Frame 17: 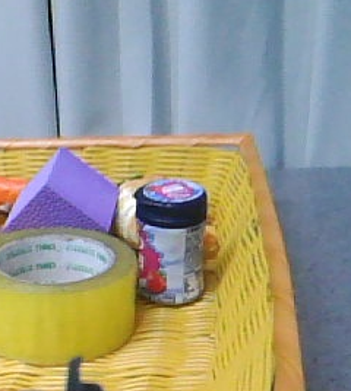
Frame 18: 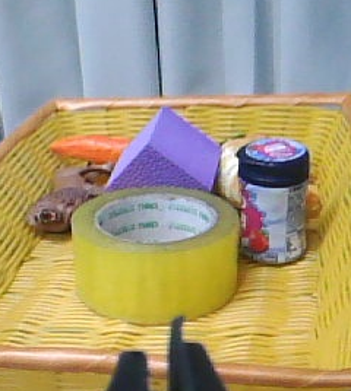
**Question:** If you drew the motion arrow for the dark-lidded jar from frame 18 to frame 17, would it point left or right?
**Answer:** left

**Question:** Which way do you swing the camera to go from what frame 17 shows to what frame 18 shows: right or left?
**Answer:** left

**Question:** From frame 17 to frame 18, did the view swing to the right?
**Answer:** no

